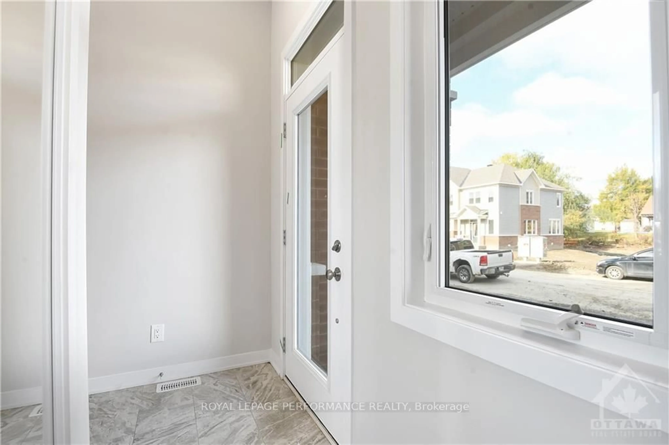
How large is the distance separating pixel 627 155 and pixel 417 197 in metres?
0.57

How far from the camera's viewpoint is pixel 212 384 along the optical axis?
2244 mm

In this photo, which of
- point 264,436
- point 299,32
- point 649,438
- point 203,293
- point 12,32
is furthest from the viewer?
point 203,293

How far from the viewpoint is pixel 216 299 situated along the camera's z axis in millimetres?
2490

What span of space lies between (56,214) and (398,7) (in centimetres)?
131

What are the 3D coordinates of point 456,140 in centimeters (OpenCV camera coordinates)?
(41, -27, 108)

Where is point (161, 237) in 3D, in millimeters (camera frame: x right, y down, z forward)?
(-1252, 109, 2320)

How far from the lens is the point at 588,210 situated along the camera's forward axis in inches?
29.5

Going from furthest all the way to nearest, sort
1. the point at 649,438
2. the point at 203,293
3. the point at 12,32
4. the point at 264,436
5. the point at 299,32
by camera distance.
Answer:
1. the point at 203,293
2. the point at 299,32
3. the point at 264,436
4. the point at 12,32
5. the point at 649,438

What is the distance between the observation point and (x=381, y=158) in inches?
50.2

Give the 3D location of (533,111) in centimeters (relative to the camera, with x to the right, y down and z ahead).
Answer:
(53, -30, 86)

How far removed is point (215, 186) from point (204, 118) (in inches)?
20.8

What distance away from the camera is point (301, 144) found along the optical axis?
2.09 metres

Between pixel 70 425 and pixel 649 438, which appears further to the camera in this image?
pixel 70 425

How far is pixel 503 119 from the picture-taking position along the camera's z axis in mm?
938

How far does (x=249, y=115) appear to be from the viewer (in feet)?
8.57

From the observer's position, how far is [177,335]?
7.76 ft

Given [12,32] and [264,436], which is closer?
[12,32]

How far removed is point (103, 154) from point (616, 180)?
2.65 metres

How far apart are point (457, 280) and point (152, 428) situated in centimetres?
183

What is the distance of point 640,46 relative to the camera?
64cm

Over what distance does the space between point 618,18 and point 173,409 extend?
2556mm

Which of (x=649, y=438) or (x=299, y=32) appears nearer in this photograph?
(x=649, y=438)
